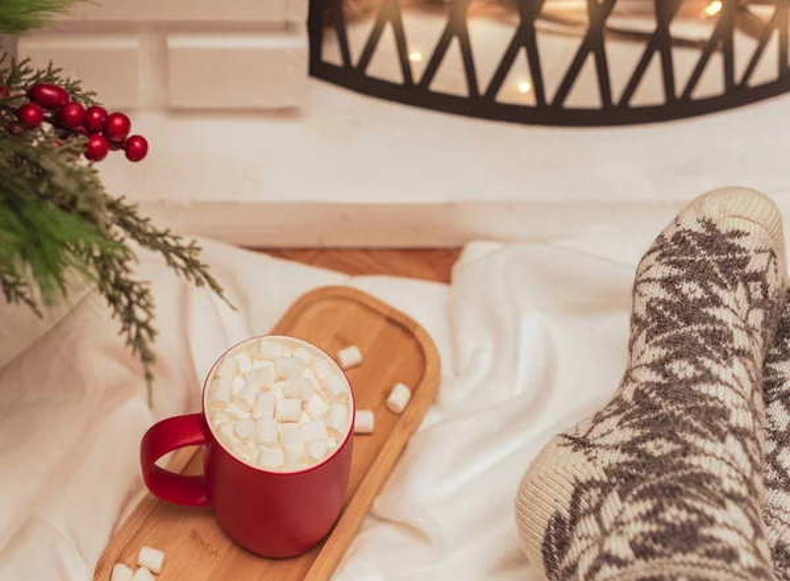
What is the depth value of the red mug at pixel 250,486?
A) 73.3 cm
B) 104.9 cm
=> A
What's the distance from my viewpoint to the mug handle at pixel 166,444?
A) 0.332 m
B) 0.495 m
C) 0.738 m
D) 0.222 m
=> C
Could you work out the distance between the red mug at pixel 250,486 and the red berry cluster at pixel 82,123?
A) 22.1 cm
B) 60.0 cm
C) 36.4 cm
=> A
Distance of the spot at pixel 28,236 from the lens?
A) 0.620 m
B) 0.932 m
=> A
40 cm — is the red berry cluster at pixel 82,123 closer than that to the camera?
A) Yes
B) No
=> B
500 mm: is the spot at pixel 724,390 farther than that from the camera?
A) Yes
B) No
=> A
